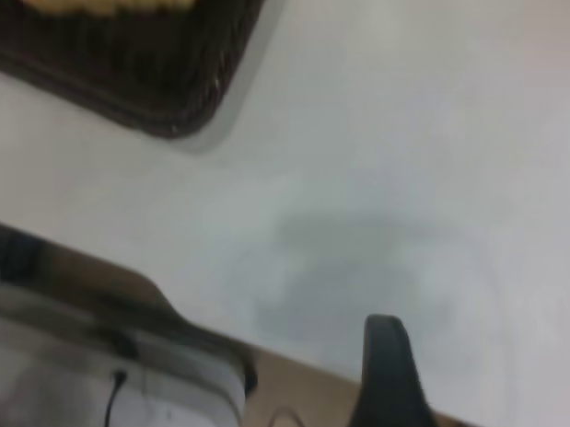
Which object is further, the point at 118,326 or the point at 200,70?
the point at 118,326

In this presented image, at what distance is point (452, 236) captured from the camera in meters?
0.48

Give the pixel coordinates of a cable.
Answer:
[110,402]

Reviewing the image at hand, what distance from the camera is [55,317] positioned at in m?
0.99

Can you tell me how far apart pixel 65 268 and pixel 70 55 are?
37.12 inches

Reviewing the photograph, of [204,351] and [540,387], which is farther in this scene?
[204,351]

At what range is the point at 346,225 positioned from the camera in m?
0.48

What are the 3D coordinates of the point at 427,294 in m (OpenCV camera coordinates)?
(0.122, 0.070, 0.480)

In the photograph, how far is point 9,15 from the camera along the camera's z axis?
1.478 feet

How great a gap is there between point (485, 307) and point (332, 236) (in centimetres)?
14.4

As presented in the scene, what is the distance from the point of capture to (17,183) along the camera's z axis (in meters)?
0.47

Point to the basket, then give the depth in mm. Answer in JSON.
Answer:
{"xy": [133, 75], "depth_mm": 451}

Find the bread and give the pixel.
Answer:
(103, 2)

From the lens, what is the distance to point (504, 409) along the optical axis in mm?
482

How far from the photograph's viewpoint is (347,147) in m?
0.48

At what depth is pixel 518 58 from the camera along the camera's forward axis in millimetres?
479

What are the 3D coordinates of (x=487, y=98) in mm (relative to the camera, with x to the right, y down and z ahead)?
(171, -98, 479)

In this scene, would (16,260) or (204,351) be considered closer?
(204,351)

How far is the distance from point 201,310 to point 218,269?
38mm

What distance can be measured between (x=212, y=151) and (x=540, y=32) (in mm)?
294
